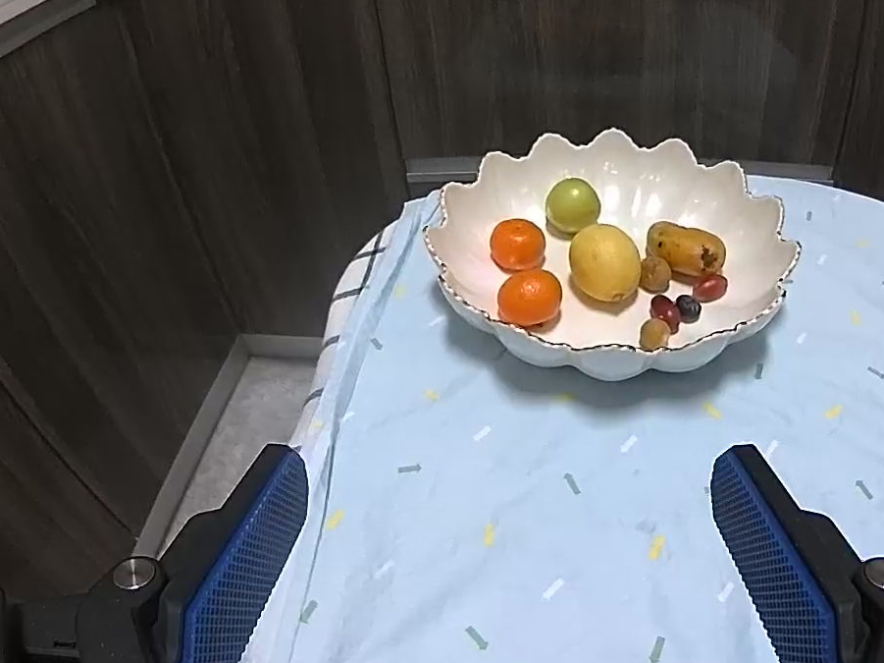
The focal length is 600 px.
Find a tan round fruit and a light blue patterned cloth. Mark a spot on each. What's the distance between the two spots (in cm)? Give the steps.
Tan round fruit: pixel (605, 263), depth ~ 44.0 cm
Light blue patterned cloth: pixel (507, 639), depth ~ 28.0 cm
Offset in the image plane ~ 21.6 cm
Depth offset = 44.0 - 28.0 = 16.0 cm
Distance = sqrt(offset in the image plane**2 + depth offset**2) = sqrt(21.6**2 + 16.0**2) = 26.9 cm
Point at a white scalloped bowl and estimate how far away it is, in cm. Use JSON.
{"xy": [660, 184], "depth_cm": 54.2}
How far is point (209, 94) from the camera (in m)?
0.74
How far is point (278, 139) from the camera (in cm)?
78.2
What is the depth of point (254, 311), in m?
1.02
